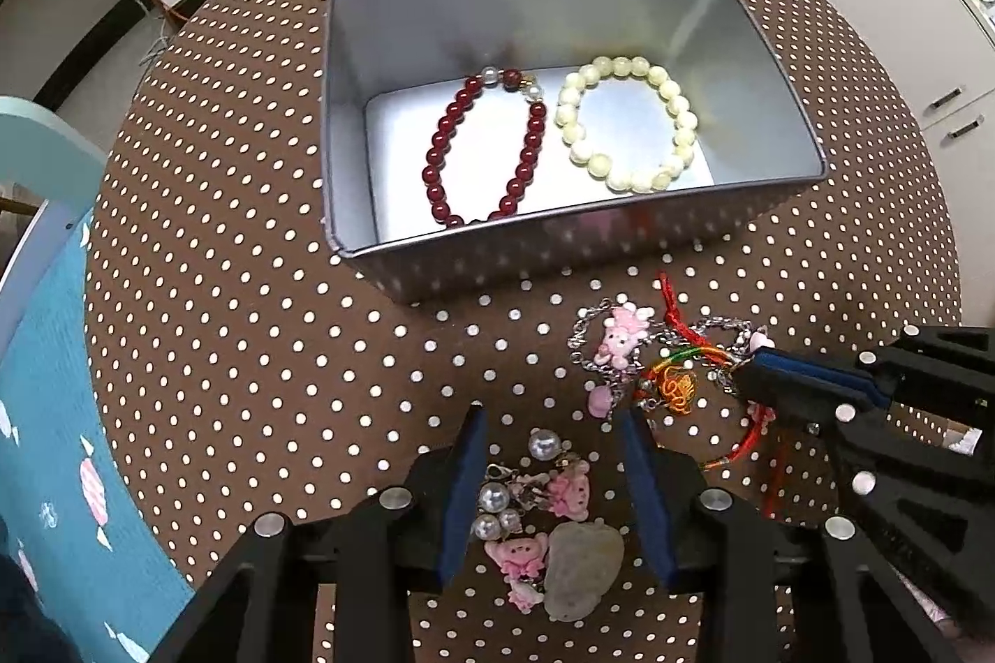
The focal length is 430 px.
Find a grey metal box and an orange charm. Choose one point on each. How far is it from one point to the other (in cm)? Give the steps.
Grey metal box: at (405, 35), depth ≈ 14.1 cm
Orange charm: at (676, 382), depth ≈ 16.4 cm
Gap across the image ≈ 17.8 cm
Depth gap = 16.4 - 14.1 = 2.3 cm
Distance = √(gap across the image² + depth gap²) = √(17.8² + 2.3²) = 17.9 cm
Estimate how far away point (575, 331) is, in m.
0.159
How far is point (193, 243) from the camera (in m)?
0.135
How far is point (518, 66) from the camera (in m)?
0.179
